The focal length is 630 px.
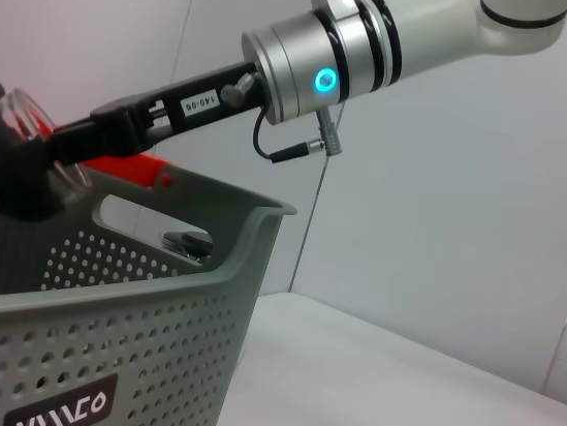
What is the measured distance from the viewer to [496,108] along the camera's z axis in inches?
34.73

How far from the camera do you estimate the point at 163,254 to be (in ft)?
1.534

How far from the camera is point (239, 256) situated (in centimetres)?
34.1

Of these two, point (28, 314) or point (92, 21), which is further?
point (92, 21)

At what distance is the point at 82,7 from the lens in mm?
521

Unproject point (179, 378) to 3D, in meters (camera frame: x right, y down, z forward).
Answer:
(-0.055, 0.087, 0.334)

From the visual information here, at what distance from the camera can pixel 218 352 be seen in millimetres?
366

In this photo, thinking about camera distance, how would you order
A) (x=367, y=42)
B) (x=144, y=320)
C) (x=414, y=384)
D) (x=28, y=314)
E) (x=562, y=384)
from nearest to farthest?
(x=28, y=314) → (x=144, y=320) → (x=367, y=42) → (x=414, y=384) → (x=562, y=384)

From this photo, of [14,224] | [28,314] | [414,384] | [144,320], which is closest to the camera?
[28,314]

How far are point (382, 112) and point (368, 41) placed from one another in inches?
22.36

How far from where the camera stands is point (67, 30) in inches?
20.33

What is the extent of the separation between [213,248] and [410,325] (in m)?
0.555

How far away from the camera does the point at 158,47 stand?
604mm

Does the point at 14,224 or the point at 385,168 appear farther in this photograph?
the point at 385,168

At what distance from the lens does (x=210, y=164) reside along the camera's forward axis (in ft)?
2.391

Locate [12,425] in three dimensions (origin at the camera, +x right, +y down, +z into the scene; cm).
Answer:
(-10.1, 7.9, 23.8)

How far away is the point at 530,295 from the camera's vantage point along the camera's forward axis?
86.2 cm

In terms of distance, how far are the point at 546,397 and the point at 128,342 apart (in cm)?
71.2

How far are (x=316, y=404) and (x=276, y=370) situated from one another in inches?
2.76

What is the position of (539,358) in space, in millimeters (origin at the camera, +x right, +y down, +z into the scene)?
(349, 198, 857)

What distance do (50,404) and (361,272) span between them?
2.427 feet

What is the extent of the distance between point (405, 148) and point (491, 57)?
0.172 m

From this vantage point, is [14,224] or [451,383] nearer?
[14,224]
